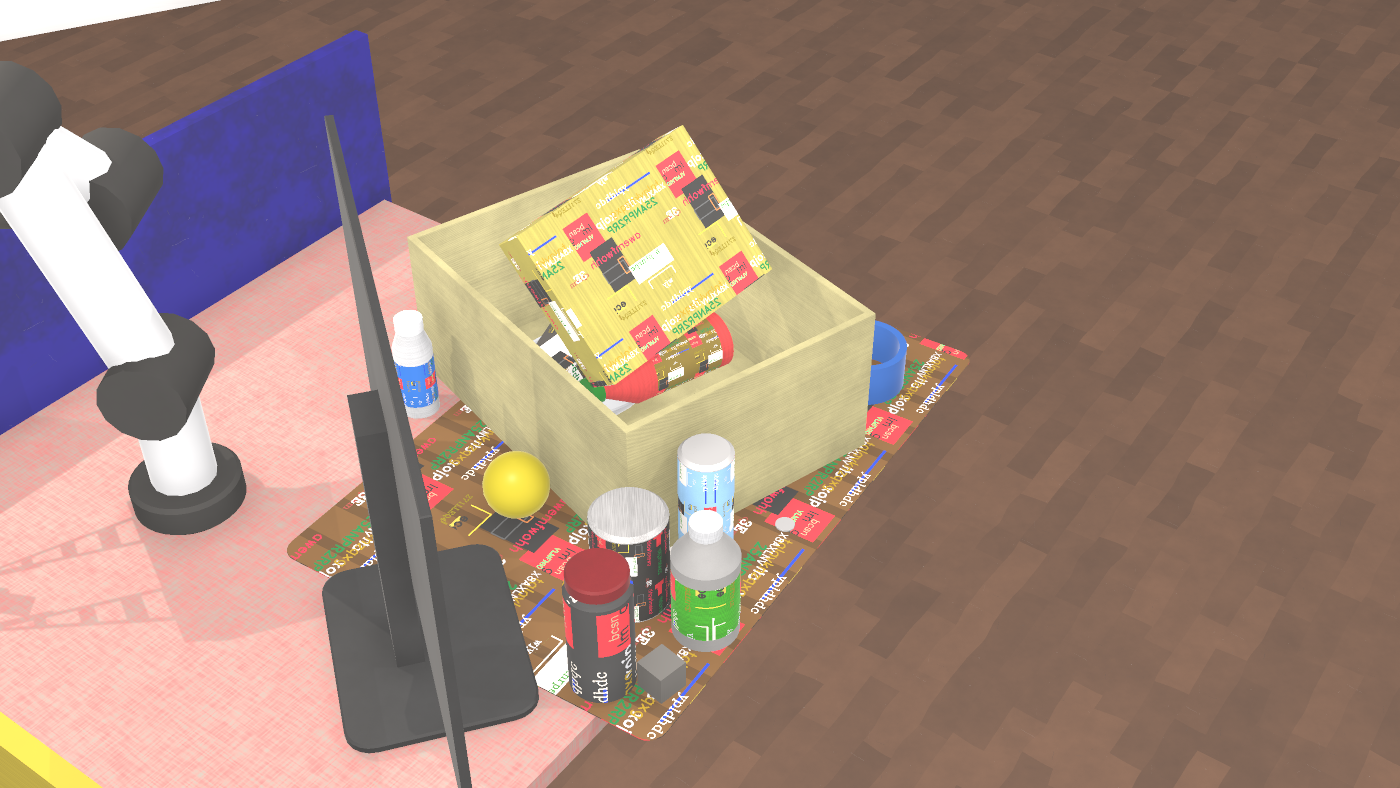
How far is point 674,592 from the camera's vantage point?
55.32 inches

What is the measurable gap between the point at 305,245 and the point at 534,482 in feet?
1.942

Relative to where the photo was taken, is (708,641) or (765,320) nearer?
(708,641)

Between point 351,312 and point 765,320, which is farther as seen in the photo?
point 351,312

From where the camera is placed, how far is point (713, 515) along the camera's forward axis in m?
1.377

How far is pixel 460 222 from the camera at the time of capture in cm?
167.8

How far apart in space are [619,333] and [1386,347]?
5.961 feet

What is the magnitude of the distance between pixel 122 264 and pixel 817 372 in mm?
653

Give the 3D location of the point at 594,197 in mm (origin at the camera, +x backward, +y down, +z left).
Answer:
(-1528, -191, 102)

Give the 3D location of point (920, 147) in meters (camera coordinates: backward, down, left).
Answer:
(-3.348, -0.525, -0.469)

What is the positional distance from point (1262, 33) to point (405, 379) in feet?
9.225

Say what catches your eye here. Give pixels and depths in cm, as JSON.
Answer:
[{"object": "can", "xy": [706, 479], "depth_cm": 143.2}]

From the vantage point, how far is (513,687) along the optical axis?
54.52 inches

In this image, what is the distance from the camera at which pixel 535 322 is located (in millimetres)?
1817

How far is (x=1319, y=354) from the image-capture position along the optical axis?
2.785 metres

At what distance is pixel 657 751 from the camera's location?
2108 millimetres

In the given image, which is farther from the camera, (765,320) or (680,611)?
(765,320)

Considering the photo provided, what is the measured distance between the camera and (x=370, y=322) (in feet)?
3.921
